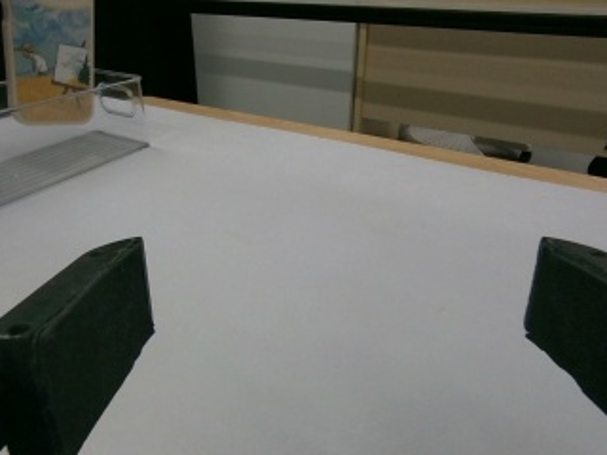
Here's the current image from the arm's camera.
Quick sanity check: pixel (363,46) more than 3600 millimetres out from the camera? (Y/N) N
Looking at this photo, what's the depth of the case at (48,57)? The camera sees the case at (48,57) at a depth of 407 millimetres.
Which has the larger distance to the camera, the tray at (16,175) or pixel (486,408)? Measured from the camera, the farther of the tray at (16,175) and pixel (486,408) is the tray at (16,175).
What's the extra depth of pixel (452,167) beyond pixel (376,209)? Behind pixel (376,209), at a greater camera distance, sits pixel (452,167), by 72 millimetres.
camera to pixel (82,245) distance pls The range from the camera to pixel (82,245) is 290 millimetres.
Can you tell how far pixel (296,35) is from the camera? The scene depth at pixel (296,35) is 1510 millimetres.
Estimate the camera's range to pixel (486,116). The range from the camera to pixel (486,116) is 1365 millimetres.
